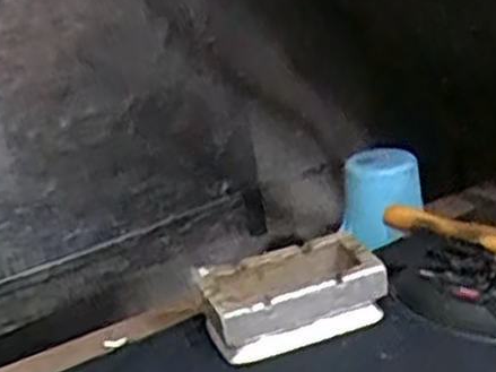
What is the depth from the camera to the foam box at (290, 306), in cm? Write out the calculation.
Opposite edges: (205, 321), (386, 273)
Real size parallel to the image plane ≈ 24.4 cm
Apparent size = √((386 − 205)² + (321 − 273)²) = 187 px
Focal length ≈ 870 px
Distance = focal length × real size ÷ apparent size = 870 × 24.4 ÷ 187 = 113.5 cm
